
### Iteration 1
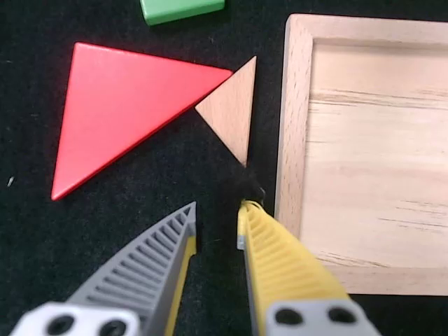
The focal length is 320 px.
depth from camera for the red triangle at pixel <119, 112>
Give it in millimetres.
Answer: 132

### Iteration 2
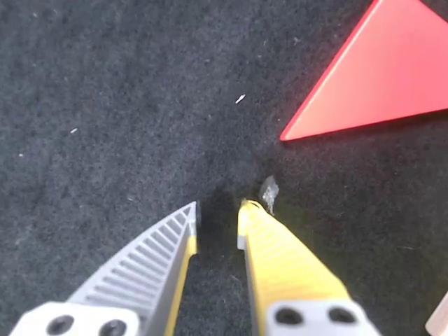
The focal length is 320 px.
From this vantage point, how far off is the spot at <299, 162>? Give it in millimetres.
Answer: 130
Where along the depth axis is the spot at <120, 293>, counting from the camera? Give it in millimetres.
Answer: 82
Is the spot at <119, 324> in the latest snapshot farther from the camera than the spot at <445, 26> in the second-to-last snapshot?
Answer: No.

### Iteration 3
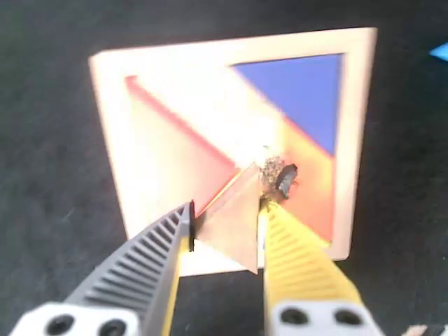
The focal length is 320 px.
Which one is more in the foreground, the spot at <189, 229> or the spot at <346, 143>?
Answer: spot at <189, 229>
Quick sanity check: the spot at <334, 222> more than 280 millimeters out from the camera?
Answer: No.
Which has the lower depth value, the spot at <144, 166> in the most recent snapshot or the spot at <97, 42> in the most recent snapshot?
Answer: spot at <97, 42> in the most recent snapshot
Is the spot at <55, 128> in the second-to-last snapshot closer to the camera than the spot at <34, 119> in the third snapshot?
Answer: Yes.
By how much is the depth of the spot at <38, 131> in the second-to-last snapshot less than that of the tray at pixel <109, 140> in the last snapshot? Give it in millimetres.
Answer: 29
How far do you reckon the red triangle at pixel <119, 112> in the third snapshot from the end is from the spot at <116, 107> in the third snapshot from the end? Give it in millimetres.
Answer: 2
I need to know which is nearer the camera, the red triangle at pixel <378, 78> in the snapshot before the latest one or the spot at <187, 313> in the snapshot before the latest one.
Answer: red triangle at pixel <378, 78> in the snapshot before the latest one
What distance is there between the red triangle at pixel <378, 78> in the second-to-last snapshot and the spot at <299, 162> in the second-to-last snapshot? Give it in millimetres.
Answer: 42
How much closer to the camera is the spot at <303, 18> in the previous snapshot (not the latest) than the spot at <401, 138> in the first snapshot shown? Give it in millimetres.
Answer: 23
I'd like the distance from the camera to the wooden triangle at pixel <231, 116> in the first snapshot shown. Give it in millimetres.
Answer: 136
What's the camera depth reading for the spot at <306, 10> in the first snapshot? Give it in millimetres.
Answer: 141
